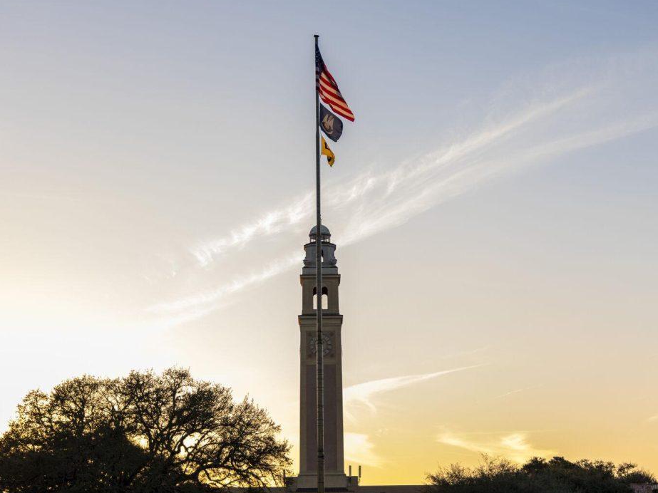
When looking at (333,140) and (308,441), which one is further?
(308,441)

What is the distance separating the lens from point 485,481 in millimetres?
62549

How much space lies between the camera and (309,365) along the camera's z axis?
78778 mm

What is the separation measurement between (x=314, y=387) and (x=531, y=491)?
861 inches

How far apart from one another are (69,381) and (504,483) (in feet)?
98.6

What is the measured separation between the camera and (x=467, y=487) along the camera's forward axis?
6162cm

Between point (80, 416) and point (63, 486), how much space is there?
490 centimetres

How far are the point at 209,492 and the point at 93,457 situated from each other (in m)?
7.09

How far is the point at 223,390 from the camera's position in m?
54.1

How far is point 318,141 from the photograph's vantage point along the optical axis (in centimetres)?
3436

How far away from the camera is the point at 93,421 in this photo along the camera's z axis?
51694 mm

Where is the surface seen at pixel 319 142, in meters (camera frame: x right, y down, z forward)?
(-0.39, -4.04, 34.58)

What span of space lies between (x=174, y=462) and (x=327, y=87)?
26434 millimetres

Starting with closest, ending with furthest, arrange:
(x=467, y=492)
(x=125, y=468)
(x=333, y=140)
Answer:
(x=333, y=140), (x=125, y=468), (x=467, y=492)

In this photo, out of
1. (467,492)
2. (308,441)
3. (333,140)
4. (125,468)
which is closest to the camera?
(333,140)

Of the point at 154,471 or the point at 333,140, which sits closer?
the point at 333,140

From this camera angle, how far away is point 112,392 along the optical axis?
53014 mm

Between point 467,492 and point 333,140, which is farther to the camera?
point 467,492

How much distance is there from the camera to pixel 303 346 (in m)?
79.7

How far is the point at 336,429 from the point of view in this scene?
76.3 metres

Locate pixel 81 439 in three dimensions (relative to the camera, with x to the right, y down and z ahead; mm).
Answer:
(-13352, 10442, 48604)

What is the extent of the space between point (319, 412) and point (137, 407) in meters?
22.3

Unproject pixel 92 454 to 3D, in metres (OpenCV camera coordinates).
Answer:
(-12.58, 11.08, 47.89)
